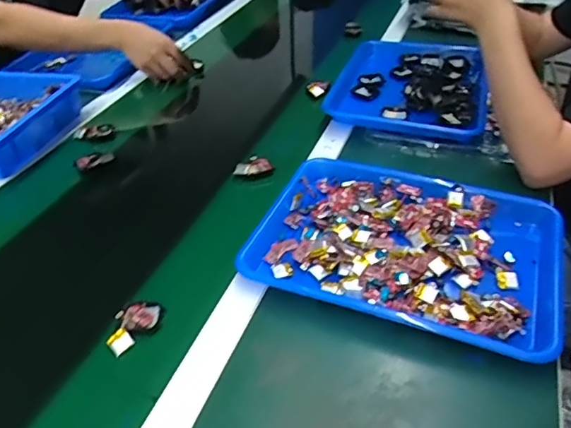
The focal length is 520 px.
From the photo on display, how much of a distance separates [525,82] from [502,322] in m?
0.336

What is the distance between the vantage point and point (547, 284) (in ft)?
1.793

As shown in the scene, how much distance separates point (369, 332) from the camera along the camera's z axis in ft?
1.649

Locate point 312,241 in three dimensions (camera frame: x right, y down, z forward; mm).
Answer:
(32, 32, 604)

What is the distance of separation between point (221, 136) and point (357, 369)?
184.1cm

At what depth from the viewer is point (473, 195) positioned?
2.119ft

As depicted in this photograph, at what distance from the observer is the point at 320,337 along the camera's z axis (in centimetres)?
51.2

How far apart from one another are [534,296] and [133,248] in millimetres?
1412

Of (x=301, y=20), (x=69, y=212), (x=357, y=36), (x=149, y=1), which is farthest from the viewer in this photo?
(x=301, y=20)

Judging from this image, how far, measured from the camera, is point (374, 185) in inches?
26.48

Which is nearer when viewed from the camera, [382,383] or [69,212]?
[382,383]

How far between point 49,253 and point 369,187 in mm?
1073

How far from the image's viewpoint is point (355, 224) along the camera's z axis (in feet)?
2.052

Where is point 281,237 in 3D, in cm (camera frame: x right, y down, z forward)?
(-0.4, 2.8, 62.4)

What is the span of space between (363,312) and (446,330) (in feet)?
0.261

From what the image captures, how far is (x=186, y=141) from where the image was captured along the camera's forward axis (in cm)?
232.3

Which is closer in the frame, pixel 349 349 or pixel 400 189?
pixel 349 349

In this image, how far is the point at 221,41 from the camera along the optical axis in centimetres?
201.9

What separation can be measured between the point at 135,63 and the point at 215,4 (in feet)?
1.363

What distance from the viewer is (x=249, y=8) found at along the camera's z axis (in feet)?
5.755

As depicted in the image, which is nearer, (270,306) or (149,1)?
(270,306)

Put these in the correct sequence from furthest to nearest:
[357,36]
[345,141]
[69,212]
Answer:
[69,212] → [357,36] → [345,141]

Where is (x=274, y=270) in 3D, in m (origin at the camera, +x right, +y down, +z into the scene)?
(-0.012, 0.064, 0.582)
